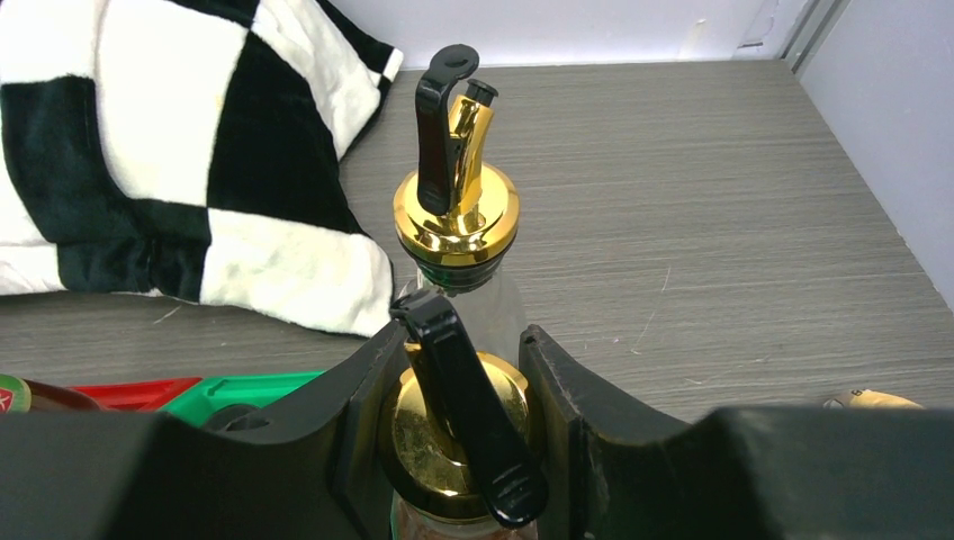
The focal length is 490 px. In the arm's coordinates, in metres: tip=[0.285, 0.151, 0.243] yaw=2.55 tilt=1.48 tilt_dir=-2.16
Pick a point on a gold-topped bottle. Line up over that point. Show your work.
Gold-topped bottle: at (455, 197)
Where the gripper would land: (461, 335)
Offset right in the image ≈ 0.001 m
Offset up in the image ≈ 0.011 m
Image right, in the arm's axes = (cos(yaw), sin(yaw)) = (cos(2.55), sin(2.55)) = (-0.830, 0.558)
Image up, in the arm's axes = (-sin(yaw), cos(yaw)) = (-0.558, -0.830)
Move = offset right × image right + offset up × image up = 0.001 × (-0.830, 0.558) + 0.011 × (-0.558, -0.830) = (-0.007, -0.009) m
Target = tip + move = (0.285, 0.151) + (-0.007, -0.009) = (0.278, 0.142) m
Distance to move = √((-0.007)² + (-0.009)²) = 0.011 m
Lined up to begin with (within 0.02 m)? 0.011 < 0.02, so yes
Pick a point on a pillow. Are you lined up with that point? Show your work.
Pillow: at (190, 107)
Where the gripper would land: (461, 335)
Offset right in the image ≈ -0.188 m
Offset up in the image ≈ 0.210 m
Image right, in the arm's axes = (cos(yaw), sin(yaw)) = (cos(2.55), sin(2.55)) = (-0.830, 0.558)
Image up, in the arm's axes = (-sin(yaw), cos(yaw)) = (-0.558, -0.830)
Move = offset right × image right + offset up × image up = -0.188 × (-0.830, 0.558) + 0.210 × (-0.558, -0.830) = (0.039, -0.279) m
Target = tip + move = (0.285, 0.151) + (0.039, -0.279) = (0.324, -0.128) m
Distance to move = √(0.039² + (-0.279)²) = 0.282 m
Lined up (within 0.02 m)? 0.282 ≥ 0.02, so no
